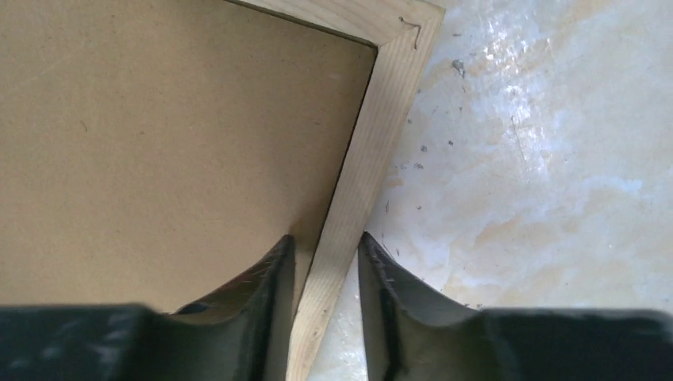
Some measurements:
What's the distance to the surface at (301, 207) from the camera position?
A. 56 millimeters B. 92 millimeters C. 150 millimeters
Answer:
C.
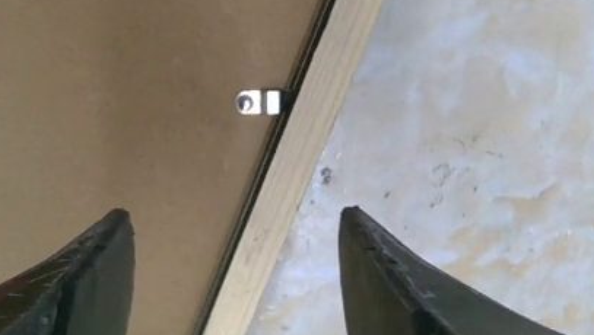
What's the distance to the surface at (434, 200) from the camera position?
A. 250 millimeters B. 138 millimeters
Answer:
A.
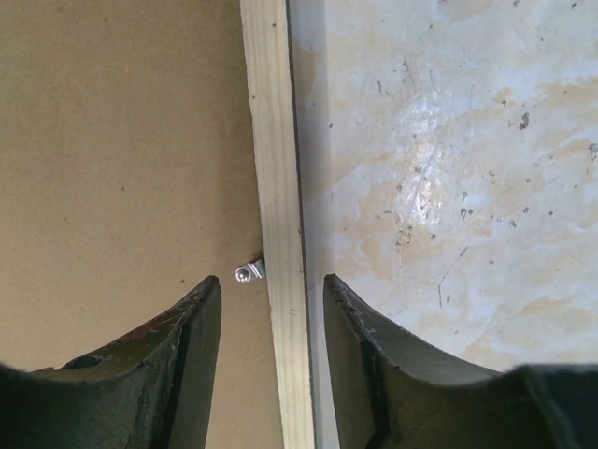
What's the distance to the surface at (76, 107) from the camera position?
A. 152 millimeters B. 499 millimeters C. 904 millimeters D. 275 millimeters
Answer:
A.
